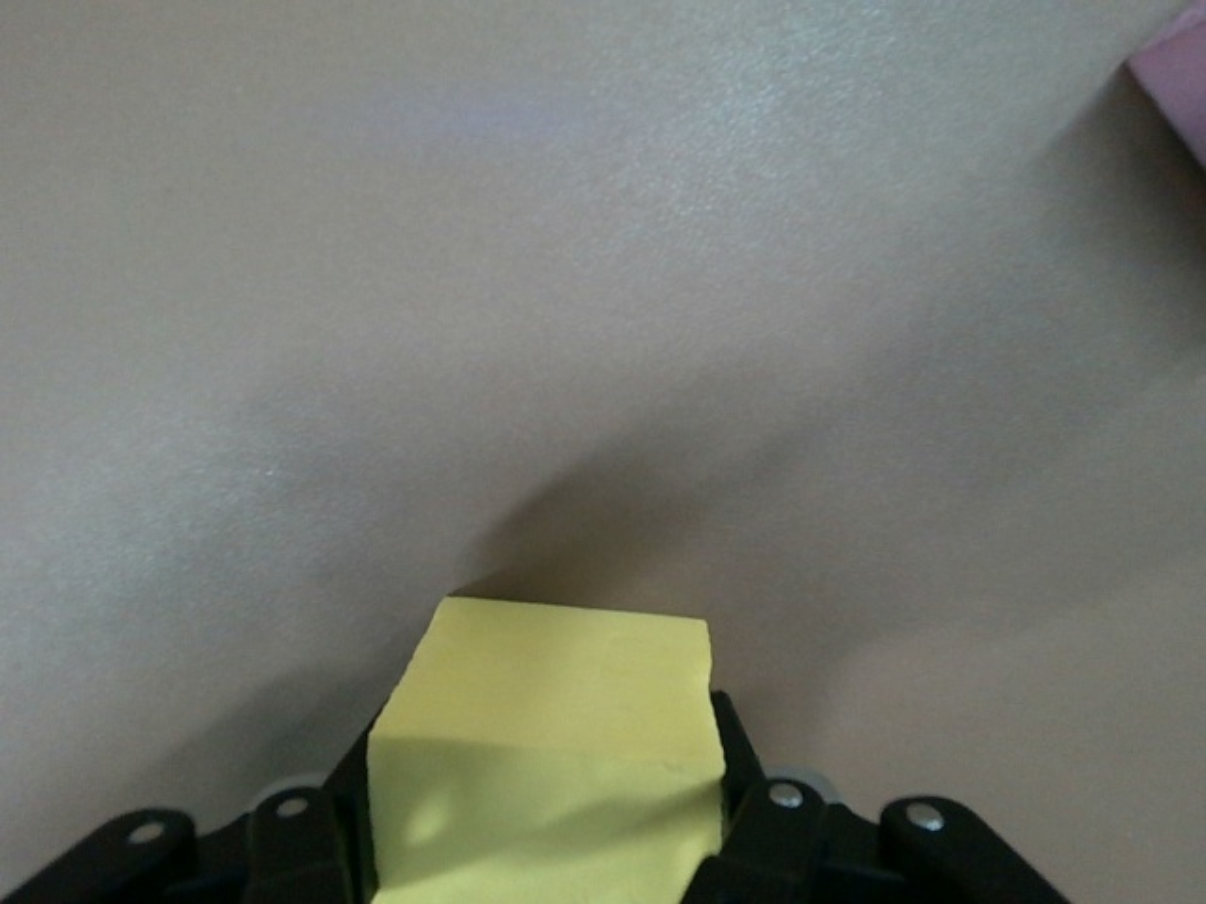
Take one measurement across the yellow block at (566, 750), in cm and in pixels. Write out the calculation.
Physical size: about 5.8 cm
Endpoints: (370, 750), (720, 750)
Size in the image = 720 - 370 = 350 px
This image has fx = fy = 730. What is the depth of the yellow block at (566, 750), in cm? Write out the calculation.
Depth = focal length * physical size / size in the image = 730 * 5.8 / 350 = 12.1 cm
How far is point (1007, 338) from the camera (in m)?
0.163
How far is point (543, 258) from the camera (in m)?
0.159
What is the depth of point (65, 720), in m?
0.182
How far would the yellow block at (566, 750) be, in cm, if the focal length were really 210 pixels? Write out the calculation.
Depth = focal length * physical size / size in the image = 210 * 5.8 / 350 = 3.5 cm
